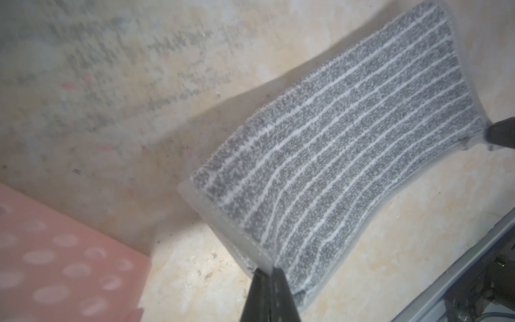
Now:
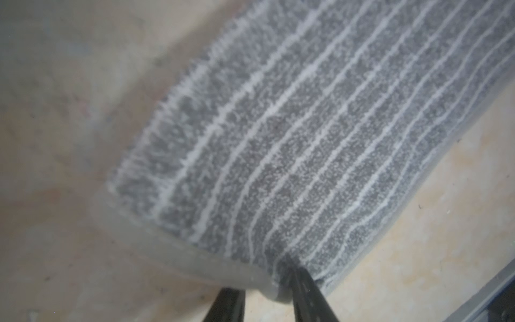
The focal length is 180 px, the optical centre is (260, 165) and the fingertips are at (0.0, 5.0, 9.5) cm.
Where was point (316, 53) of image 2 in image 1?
[300, 124]
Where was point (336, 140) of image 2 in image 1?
[309, 176]
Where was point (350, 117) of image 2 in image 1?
[318, 164]
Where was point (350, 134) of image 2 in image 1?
[317, 174]
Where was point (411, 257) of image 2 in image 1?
[373, 248]
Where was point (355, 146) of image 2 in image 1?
[321, 183]
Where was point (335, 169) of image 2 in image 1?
[309, 195]
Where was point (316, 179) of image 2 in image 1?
[297, 198]
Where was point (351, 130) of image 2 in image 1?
[318, 172]
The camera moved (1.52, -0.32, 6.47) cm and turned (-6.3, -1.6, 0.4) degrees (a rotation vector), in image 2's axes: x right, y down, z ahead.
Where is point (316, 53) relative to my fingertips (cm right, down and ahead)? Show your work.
Match in image 1: (300, 124)
Lens distortion: small
With the camera's turn undone = (300, 124) rotated by (6.3, 1.6, -0.4) degrees = (306, 102)
Parallax in y = 102 - 53 = 49 px
Pixels from centre = 102 - 165 = -63 px
Depth = (focal length * move down - pixels from centre * move ahead) / parallax = (180 * (-0.32) - (-63) * 6.47) / 49 = (-57.6 - (-407.61)) / 49 = 350.01 / 49 = 7.1 cm
Right of the camera ≈ 2.2 cm
Down from the camera ≈ -4.2 cm
From the fingertips = (right, down, depth) - fingertips = (2.2, -4.2, 7.1) - (0.0, 5.0, 9.5) = (2.2, -9.2, -2.4) cm
If I closed now, would that point be between the fingertips? no
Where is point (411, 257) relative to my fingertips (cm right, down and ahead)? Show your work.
Match in image 1: (373, 248)
Lens distortion: small
With the camera's turn undone = (373, 248) rotated by (6.3, 1.6, -0.4) degrees = (376, 226)
Parallax in x = 376 - 411 = -35 px
Pixels from centre = 376 - 260 = 116 px
Depth = (focal length * move right - pixels from centre * move ahead) / parallax = (180 * 1.52 - 116 * 6.47) / (-35) = (273.6 - 750.52) / (-35) = -476.92 / (-35) = 13.6 cm
Right of the camera ≈ 11.5 cm
Down from the camera ≈ 6.5 cm
From the fingertips = (right, down, depth) - fingertips = (11.5, 6.5, 13.6) - (0.0, 5.0, 9.5) = (11.5, 1.5, 4.1) cm
If I closed now, would that point be between the fingertips? no
